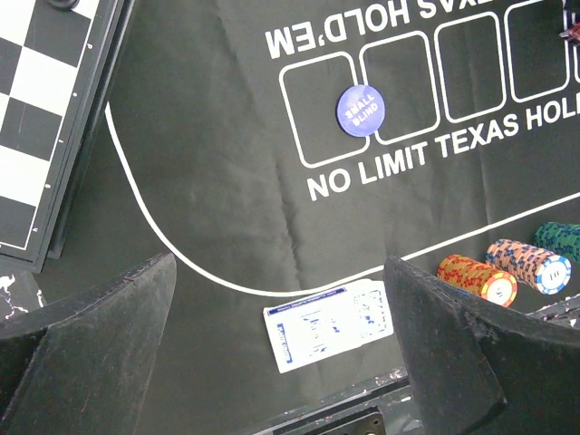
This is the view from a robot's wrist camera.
Tell me which way, left or right, the TCP should go for the playing cards at <331, 323>.
A) right B) left
-> A)
You're trying to reach the chessboard at <36, 119>. Move left or right?
A) left B) right
-> A)
How far ahead, along the approach direction, is the chessboard at <36, 119> from the gripper fingers?
A) 27 centimetres B) 38 centimetres C) 19 centimetres D) 14 centimetres
-> D)
Estimate how far from the lens the playing cards at <331, 323> is.
A) 20 centimetres B) 11 centimetres C) 36 centimetres D) 66 centimetres
-> C)
